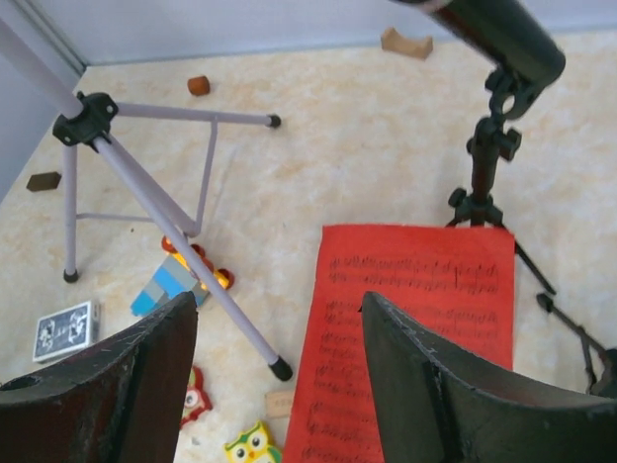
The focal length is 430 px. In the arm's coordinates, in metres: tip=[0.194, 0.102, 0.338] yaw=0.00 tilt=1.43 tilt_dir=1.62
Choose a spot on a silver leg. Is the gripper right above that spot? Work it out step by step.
Silver leg: pixel (72, 163)
Going straight down, the gripper lands at: (387, 430)
Offset right in the image: about -0.281 m
Offset up in the image: about 0.248 m
Image right, in the arm's axes = (cos(yaw), sin(yaw)) = (cos(0.00), sin(0.00)) = (1.000, 0.000)
Image up, in the arm's axes = (-sin(yaw), cos(yaw)) = (0.000, 1.000)
Move = offset right * image right + offset up * image up = -0.281 * (1.000, 0.000) + 0.248 * (0.000, 1.000) = (-0.281, 0.248) m
Goal = tip + move = (0.194, 0.102) + (-0.281, 0.248) = (-0.087, 0.350) m
Length of the move = sqrt((-0.281)^2 + 0.248^2) = 0.375 m
Lined up (within 0.02 m)? 0.375 >= 0.02, so no
